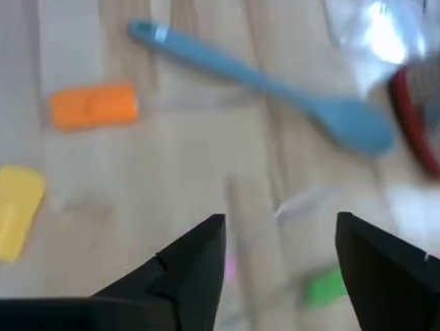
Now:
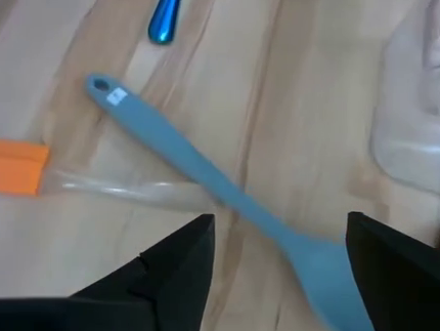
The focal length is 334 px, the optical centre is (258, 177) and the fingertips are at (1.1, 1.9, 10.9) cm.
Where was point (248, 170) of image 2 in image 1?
[262, 61]
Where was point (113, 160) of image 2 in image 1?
[173, 81]
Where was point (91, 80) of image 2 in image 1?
[135, 25]
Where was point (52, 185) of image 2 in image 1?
[143, 110]
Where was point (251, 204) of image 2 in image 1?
[273, 80]
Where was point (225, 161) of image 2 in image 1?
[244, 55]
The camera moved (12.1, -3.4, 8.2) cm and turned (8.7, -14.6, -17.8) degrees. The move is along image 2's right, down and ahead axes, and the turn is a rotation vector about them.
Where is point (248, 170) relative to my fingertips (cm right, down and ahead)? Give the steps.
Match in image 1: (262, 61)
Lens distortion: small
With the camera's turn undone = (262, 61) rotated by (-8.7, 14.6, 17.8) degrees = (375, 131)
Disparity in x = 375 - 248 = 127 px
Pixels from centre = 375 - 258 = 117 px
Depth = (focal length * move right - pixels from centre * move ahead) / disparity = (334 * 12.1 - 117 * 8.2) / 127 = (4041.4 - 959.4) / 127 = 3082 / 127 = 24.3 cm
Right of the camera = (x - centre x) * depth / focal length = (248 - 258) * 24.3 / 334 = -0.7 cm
Down from the camera = (y - centre y) * depth / focal length = (170 - 177) * 24.3 / 334 = -0.5 cm
Offset = (right, down, depth) - fingertips = (-0.7, -0.5, 24.3) - (1.1, 1.9, 10.9) = (-1.8, -2.4, 13.4) cm
If I closed now, would that point be between the fingertips? no
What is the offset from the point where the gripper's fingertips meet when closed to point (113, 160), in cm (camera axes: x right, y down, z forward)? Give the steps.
Match in image 1: (173, 81)
Lens distortion: small
With the camera's turn undone = (173, 81) rotated by (-8.7, 14.6, 17.8) degrees = (284, 128)
Disparity in x = 284 - 113 = 171 px
Pixels from centre = 284 - 258 = 26 px
Depth = (focal length * move right - pixels from centre * move ahead) / disparity = (334 * 12.1 - 26 * 8.2) / 171 = (4041.4 - 213.2) / 171 = 3828.2 / 171 = 22.4 cm
Right of the camera = (x - centre x) * depth / focal length = (113 - 258) * 22.4 / 334 = -9.7 cm
Down from the camera = (y - centre y) * depth / focal length = (160 - 177) * 22.4 / 334 = -1.1 cm
Offset = (right, down, depth) - fingertips = (-9.7, -1.1, 22.4) - (1.1, 1.9, 10.9) = (-10.8, -3.0, 11.5) cm
If I closed now, would that point be between the fingertips? no
